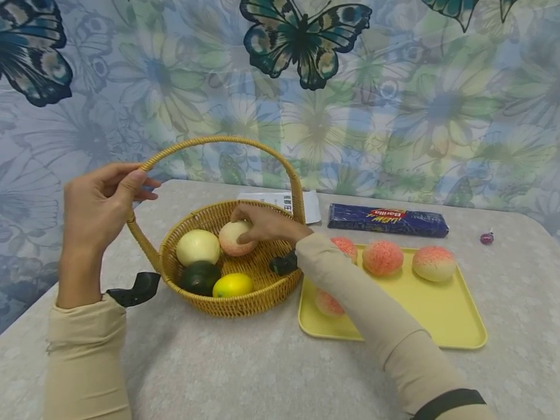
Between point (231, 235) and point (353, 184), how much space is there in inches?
14.01

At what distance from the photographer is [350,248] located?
50.2 centimetres

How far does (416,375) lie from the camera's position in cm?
24.6

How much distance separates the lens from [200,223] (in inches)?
22.94

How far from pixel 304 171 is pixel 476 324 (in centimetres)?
51.4

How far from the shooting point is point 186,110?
0.654m

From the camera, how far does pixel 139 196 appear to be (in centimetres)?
38.8

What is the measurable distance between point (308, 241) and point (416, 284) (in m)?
0.260

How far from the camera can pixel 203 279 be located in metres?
0.438

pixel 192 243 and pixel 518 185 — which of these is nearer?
pixel 192 243

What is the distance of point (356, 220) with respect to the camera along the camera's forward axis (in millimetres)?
616

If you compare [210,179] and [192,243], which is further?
[210,179]

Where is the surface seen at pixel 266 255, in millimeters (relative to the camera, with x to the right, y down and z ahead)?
(-26, 100, 568)

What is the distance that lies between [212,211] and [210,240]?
8.8 centimetres

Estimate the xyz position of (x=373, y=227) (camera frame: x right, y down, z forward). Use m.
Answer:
(0.212, 0.044, 0.614)

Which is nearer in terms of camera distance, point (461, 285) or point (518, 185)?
point (461, 285)

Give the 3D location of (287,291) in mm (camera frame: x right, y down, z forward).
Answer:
(13, 153, 478)

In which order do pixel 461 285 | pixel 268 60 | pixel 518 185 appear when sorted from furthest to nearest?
pixel 518 185 → pixel 268 60 → pixel 461 285

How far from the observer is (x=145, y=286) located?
37.7 cm

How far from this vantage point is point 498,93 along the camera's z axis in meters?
0.489

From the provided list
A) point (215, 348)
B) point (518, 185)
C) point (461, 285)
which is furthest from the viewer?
point (518, 185)

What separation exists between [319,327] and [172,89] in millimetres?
602

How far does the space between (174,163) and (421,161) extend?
0.639m
